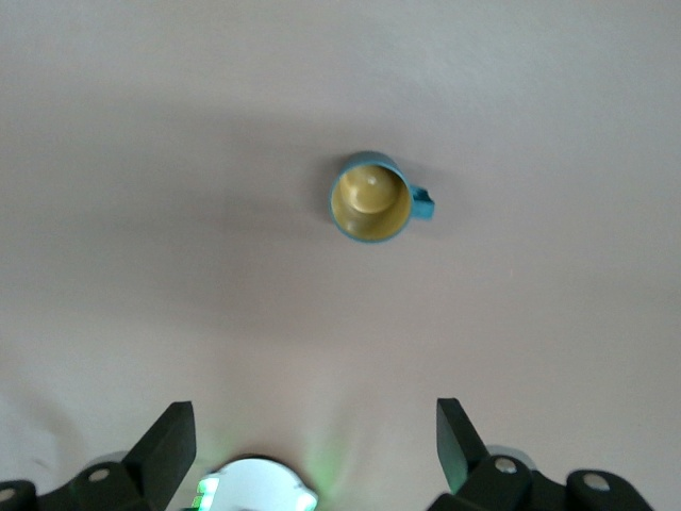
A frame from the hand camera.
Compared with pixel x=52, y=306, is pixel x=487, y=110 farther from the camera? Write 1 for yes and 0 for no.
0

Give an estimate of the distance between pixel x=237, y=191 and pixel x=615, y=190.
Approximately 438 mm.

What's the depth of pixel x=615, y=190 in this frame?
Approximately 465 mm.

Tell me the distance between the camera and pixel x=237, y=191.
Approximately 496 mm.

